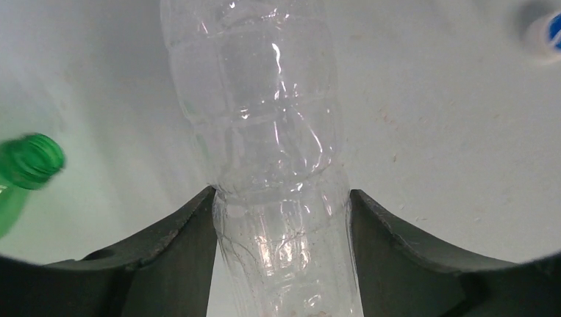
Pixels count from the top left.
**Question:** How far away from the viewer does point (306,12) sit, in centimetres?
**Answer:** Approx. 15.3 cm.

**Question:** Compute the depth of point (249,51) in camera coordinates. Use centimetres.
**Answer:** Approx. 15.5 cm.

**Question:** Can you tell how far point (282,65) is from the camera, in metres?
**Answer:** Approx. 0.158 m.

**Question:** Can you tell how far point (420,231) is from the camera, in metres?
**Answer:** Approx. 0.094 m.

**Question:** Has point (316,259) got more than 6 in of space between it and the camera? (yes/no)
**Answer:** Yes.

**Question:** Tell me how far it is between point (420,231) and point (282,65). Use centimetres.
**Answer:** Approx. 10.2 cm.

